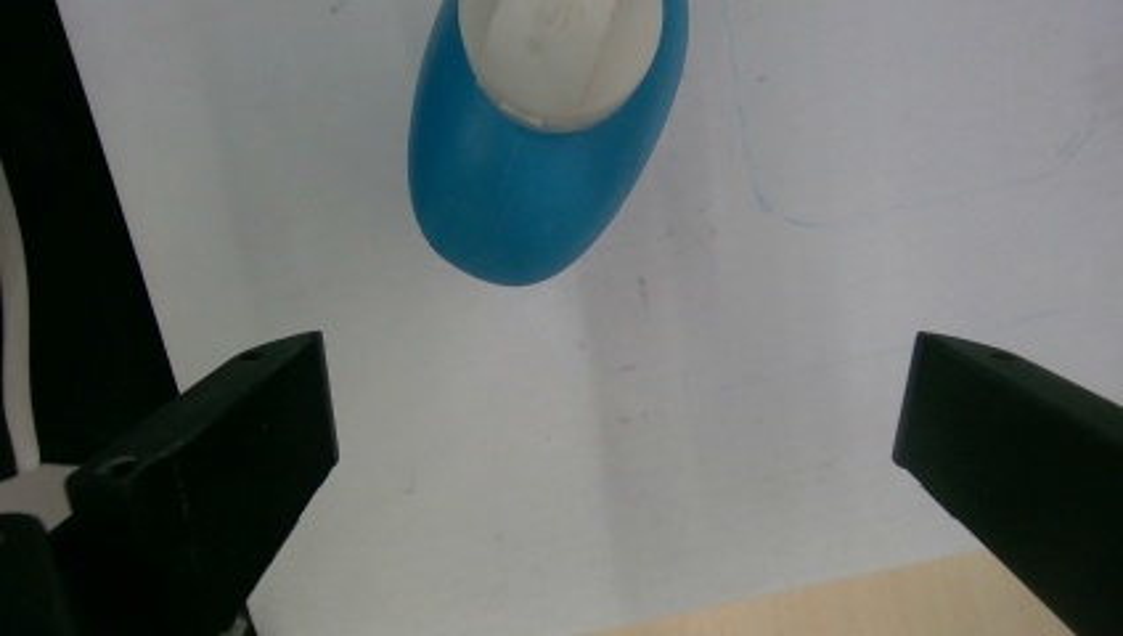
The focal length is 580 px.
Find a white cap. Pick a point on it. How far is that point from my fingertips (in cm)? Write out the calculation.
Where the fingertips would meet: pixel (606, 351), depth ≈ 11.2 cm
White cap: pixel (560, 51), depth ≈ 8.3 cm
Ahead = object depth - fingertip depth = 8.3 - 11.2 = -2.9 cm
Right of the fingertips ≈ -0.9 cm
Down from the fingertips ≈ -4.5 cm
Total distance = sqrt(ahead^2 + right^2 + down^2) = sqrt((-2.9)^2 + (-0.9)^2 + (-4.5)^2) = 5.4 cm
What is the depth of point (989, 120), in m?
0.279
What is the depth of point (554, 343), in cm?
28.9
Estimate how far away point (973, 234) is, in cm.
28.8
